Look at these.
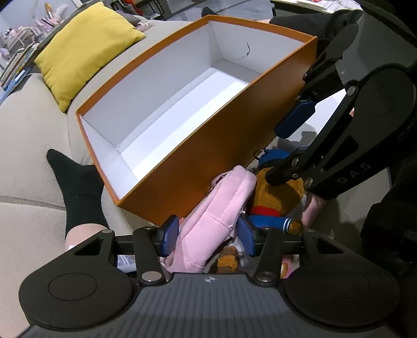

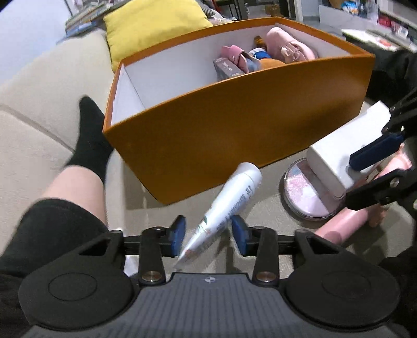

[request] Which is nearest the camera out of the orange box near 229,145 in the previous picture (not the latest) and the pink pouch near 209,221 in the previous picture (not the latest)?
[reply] The pink pouch is nearer.
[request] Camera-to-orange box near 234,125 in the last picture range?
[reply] I'd say 0.158 meters.
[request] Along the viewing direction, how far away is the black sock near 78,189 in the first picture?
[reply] About 0.285 meters from the camera.
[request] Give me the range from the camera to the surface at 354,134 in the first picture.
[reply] 0.068 meters, roughly.
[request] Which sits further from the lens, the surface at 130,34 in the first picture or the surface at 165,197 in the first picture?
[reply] It's the surface at 130,34 in the first picture.
